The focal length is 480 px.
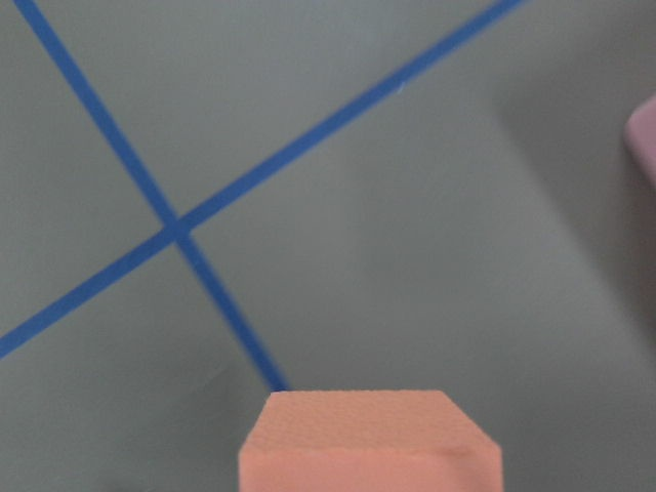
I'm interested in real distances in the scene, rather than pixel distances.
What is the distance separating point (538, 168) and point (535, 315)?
0.294 ft

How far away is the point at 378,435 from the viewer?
0.383ft

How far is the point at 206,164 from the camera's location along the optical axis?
282 mm

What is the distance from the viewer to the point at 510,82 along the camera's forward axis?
11.70 inches

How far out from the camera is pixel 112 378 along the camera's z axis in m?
0.268

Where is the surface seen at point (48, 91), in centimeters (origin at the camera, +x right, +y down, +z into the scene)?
(-16.5, -9.2, 28.0)

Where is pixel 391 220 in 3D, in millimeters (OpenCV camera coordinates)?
(38, -16, 285)

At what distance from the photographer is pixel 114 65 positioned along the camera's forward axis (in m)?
0.283

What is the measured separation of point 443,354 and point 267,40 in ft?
0.710

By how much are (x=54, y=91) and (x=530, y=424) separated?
342mm

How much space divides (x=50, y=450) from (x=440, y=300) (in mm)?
236

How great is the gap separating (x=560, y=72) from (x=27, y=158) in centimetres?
32.8

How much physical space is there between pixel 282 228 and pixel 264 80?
0.298 ft

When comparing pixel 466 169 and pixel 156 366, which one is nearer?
pixel 156 366

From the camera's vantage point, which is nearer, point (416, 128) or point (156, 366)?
point (156, 366)

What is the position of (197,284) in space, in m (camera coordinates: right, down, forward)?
(-0.075, 0.021, 0.275)

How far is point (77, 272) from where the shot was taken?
0.892ft

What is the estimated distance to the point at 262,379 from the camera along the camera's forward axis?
0.272 metres

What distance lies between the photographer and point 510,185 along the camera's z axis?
0.291m

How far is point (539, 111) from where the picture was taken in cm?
29.6
